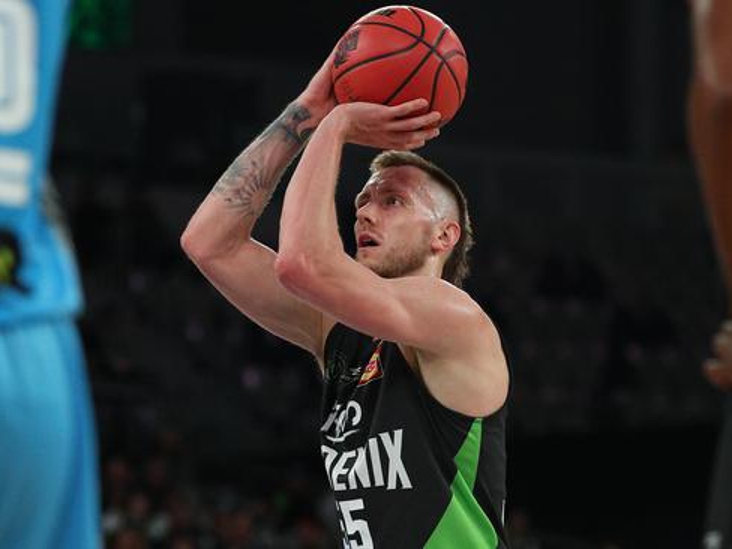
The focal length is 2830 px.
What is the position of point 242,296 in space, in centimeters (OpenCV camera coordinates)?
(-39, 7, 897)

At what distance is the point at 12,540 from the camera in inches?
156

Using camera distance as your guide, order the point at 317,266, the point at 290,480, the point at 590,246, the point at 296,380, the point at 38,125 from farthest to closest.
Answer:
the point at 590,246 > the point at 296,380 > the point at 290,480 > the point at 317,266 > the point at 38,125

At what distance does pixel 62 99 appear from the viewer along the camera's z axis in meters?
34.2

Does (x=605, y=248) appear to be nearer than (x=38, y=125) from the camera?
No

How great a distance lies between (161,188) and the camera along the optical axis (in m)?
33.7

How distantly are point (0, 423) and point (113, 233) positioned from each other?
27.4 m

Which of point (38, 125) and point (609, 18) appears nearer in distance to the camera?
point (38, 125)

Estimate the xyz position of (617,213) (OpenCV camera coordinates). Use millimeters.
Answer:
(3630, -878, 40846)

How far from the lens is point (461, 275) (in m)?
9.40

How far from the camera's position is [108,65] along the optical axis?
35122mm

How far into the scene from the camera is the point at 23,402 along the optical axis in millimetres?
3975

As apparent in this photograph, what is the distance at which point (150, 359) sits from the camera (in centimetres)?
3069

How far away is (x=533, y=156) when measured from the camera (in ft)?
130

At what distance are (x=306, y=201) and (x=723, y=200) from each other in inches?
152

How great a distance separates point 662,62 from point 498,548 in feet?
112

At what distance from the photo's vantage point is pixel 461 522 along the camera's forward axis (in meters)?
7.81

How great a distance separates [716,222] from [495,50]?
35772 mm

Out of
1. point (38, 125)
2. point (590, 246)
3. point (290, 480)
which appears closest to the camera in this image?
point (38, 125)

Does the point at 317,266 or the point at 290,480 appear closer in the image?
the point at 317,266

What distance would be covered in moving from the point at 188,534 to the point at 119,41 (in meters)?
10.5

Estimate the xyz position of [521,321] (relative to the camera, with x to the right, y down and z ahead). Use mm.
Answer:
(1979, 602, 36047)

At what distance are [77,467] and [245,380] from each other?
2751 centimetres
